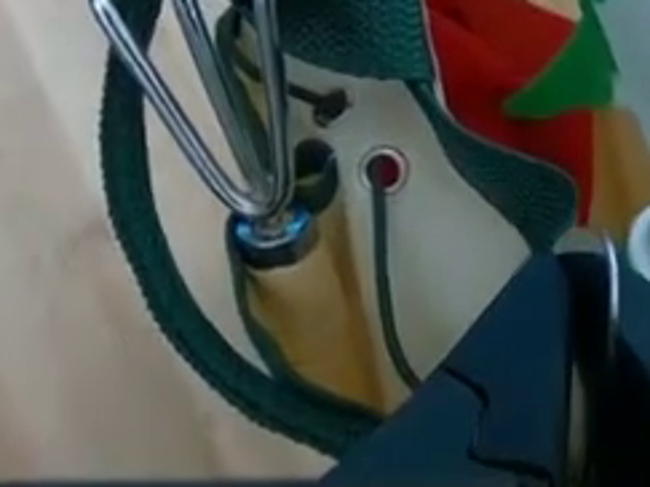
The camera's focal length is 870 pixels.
1. between pixel [22, 164] and pixel [319, 464] which is further from camera
Pixel [22, 164] lies farther out.
2. Pixel [450, 9] closer than 0.3 m to the lens? Yes or no?
Yes
3. Along the viewing direction, how far away is pixel [100, 242]? No need to be exact.
Roughly 0.30 m.
4. Tell me the distance between the camera and pixel [207, 461]. No need to be exact.
The camera is 0.26 m from pixel [207, 461].
5. Please determine how far apart pixel [319, 464] and pixel [100, 242] are. No need to be exact.
The distance is about 0.10 m.
6. how far away is pixel [493, 367] from the camera in this shot
No need to be exact.
Close to 0.07 m.
